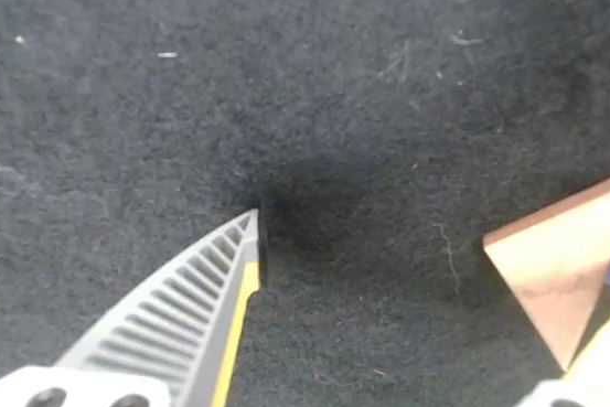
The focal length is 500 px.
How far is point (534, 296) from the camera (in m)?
0.122
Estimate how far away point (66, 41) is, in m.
0.094
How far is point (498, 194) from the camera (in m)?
0.111
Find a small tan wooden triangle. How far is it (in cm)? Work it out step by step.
Pixel: (564, 266)
Endpoints: (503, 226), (607, 271)
Size in pixels = √((607 − 503)² + (271 − 226)²) = 113 px
Physical size ≈ 2.7 cm
Depth = focal length × physical size ÷ size in pixels = 500 × 2.7 ÷ 113 = 11.9 cm
